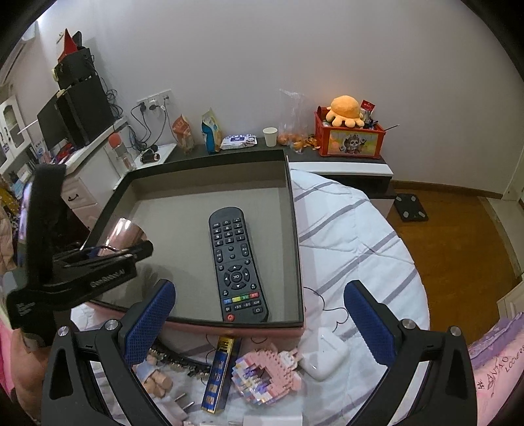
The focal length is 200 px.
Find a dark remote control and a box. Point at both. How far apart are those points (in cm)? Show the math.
Dark remote control: at (242, 302), depth ≈ 18.4 cm
Box: at (344, 141), depth ≈ 82.3 cm
Offset in the image plane ≈ 62.2 cm
Depth offset = 82.3 - 18.4 = 63.9 cm
Distance = sqrt(offset in the image plane^2 + depth offset^2) = sqrt(62.2^2 + 63.9^2) = 89.2 cm
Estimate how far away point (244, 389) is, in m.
0.128
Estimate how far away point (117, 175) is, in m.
0.951
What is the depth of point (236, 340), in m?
0.165
